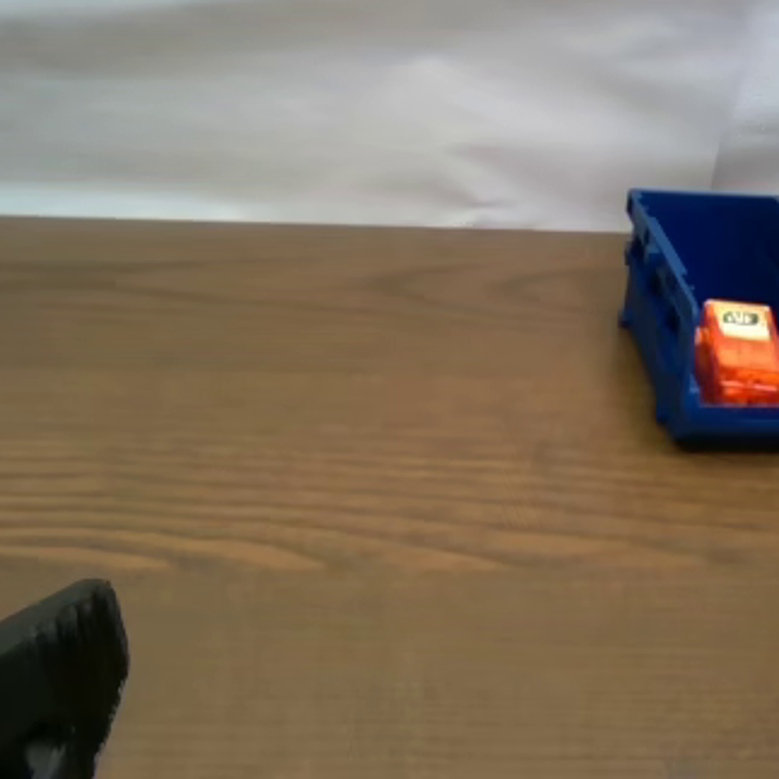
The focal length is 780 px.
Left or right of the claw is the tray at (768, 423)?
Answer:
Hmm, right.
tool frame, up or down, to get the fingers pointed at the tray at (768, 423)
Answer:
Move down.
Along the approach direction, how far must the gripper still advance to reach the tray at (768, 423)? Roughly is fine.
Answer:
Around 10in forward.
